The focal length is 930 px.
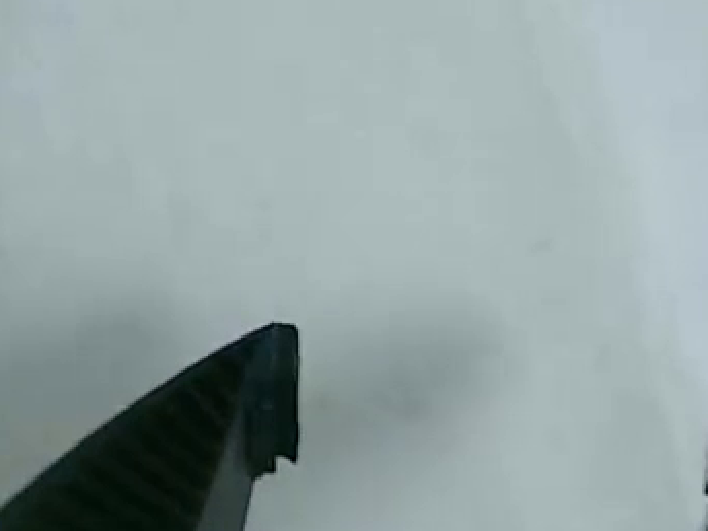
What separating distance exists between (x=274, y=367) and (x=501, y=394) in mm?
59

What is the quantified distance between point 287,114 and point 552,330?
0.209 ft

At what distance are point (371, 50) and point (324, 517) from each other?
0.285 feet

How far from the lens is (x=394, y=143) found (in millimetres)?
174

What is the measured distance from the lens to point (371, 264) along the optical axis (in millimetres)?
171

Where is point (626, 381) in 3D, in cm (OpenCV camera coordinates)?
(4.9, 2.1, 16.7)

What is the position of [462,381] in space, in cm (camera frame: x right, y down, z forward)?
(1.9, 2.1, 16.8)

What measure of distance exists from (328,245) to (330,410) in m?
0.030

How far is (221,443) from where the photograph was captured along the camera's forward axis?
0.357 feet

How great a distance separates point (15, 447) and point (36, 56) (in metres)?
0.074

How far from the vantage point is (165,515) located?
9.7cm

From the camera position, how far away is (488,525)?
0.165 metres

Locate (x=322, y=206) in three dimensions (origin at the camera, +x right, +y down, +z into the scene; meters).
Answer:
(-0.006, -0.011, 0.173)

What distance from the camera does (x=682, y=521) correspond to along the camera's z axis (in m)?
0.163

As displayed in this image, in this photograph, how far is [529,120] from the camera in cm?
17.3

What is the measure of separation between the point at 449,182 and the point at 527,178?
0.048ft

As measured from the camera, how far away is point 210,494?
10.2 centimetres

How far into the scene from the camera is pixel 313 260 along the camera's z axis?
0.563 feet
